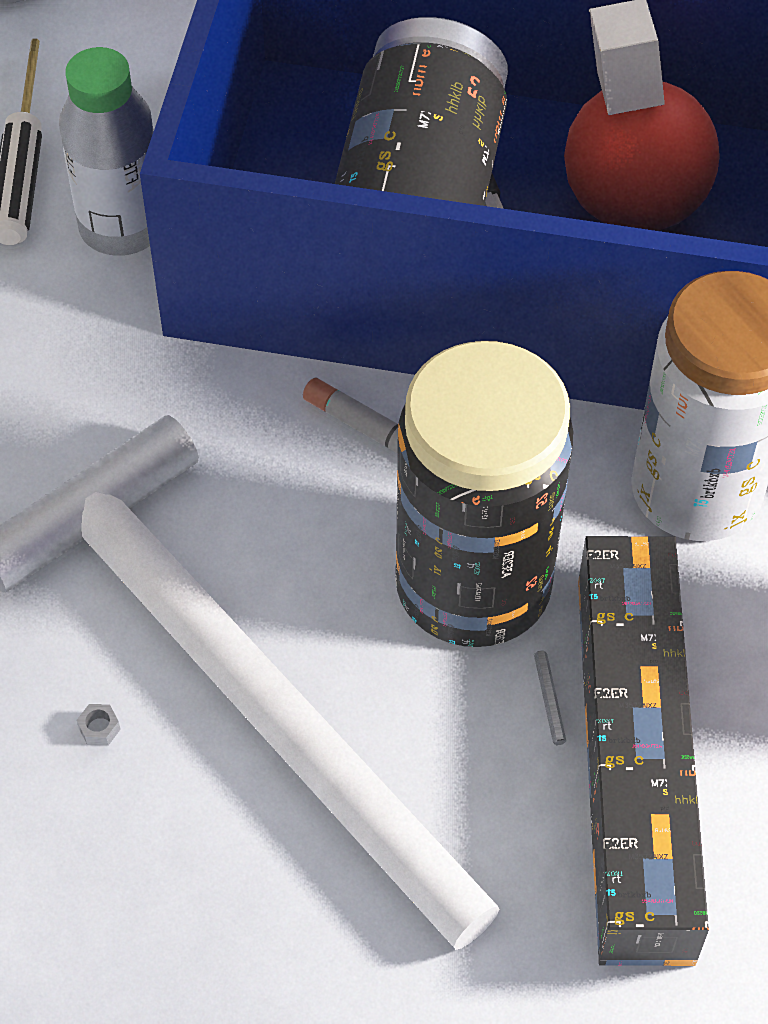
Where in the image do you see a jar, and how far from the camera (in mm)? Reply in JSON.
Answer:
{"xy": [707, 411], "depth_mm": 873}

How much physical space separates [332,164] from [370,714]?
0.32 metres

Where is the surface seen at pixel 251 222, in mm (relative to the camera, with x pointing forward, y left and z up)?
(940, 60, 131)

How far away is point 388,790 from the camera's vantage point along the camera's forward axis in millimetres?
875

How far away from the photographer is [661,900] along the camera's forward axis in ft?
2.71

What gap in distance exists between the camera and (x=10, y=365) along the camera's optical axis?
1.02 meters

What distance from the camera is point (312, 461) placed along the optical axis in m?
0.99

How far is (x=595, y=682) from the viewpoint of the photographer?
87.8 centimetres

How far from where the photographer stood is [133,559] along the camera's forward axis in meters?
0.93

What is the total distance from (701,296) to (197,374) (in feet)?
0.87

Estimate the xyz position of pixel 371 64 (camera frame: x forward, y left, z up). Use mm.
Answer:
(1004, 6, 217)

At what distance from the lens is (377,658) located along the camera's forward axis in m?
0.93

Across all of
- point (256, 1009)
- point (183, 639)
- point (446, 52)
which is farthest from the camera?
point (446, 52)

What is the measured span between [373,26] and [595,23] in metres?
0.14

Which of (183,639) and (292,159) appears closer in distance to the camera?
(183,639)

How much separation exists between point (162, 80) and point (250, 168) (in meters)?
0.08

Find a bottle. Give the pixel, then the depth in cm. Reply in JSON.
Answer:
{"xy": [106, 151], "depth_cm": 98.9}

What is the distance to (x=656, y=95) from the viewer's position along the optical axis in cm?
99.3

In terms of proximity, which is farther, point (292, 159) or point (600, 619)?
point (292, 159)
